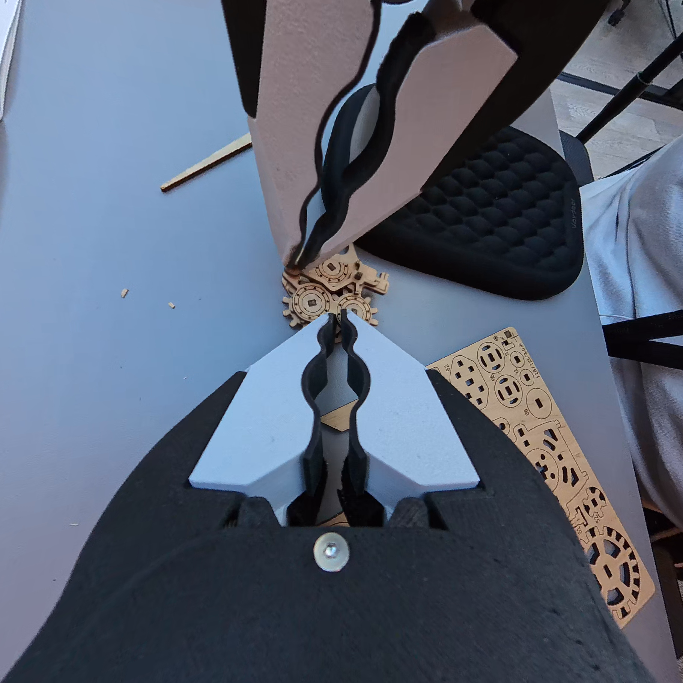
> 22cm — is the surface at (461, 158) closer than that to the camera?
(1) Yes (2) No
1
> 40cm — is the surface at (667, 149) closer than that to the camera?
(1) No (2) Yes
2
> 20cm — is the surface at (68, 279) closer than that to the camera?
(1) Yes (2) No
1
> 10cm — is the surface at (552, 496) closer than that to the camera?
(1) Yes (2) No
1
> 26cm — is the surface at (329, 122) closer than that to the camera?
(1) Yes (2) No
1
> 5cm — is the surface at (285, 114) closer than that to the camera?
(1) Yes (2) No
2
